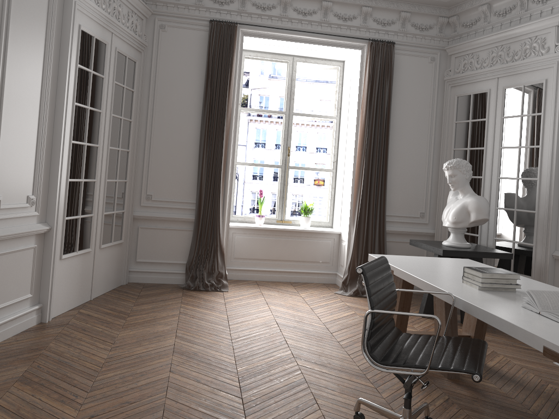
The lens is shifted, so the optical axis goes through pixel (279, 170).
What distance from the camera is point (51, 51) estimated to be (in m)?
3.86

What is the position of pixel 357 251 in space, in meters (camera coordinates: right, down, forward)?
(0.96, 0.99, 5.90)

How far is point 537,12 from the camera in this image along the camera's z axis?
5054mm

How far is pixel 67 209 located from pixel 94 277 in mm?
886

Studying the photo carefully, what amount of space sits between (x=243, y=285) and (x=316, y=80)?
5029 mm

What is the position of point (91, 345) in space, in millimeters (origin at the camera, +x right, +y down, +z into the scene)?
(-1373, 1280, 3523)

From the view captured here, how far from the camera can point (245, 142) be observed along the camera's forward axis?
9.36 metres

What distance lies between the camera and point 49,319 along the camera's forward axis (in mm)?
3991

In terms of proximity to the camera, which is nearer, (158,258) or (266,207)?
(158,258)

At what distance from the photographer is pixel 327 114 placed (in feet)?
31.3

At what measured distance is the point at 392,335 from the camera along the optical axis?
8.43 feet

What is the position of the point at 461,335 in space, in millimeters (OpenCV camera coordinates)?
(1395, 1268, 3708)

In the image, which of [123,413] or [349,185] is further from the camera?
[349,185]

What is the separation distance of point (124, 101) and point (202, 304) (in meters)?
2.28

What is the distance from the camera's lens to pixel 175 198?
568 centimetres

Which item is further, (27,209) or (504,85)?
(504,85)

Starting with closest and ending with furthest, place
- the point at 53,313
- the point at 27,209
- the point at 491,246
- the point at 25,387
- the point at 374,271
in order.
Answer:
the point at 374,271, the point at 25,387, the point at 27,209, the point at 53,313, the point at 491,246

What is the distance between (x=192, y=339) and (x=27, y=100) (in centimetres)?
223

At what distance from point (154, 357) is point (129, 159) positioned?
99.7 inches

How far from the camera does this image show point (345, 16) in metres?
6.00

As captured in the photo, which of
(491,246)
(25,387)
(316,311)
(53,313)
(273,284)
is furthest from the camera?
(273,284)

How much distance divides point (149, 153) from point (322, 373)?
335cm

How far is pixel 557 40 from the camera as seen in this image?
479cm
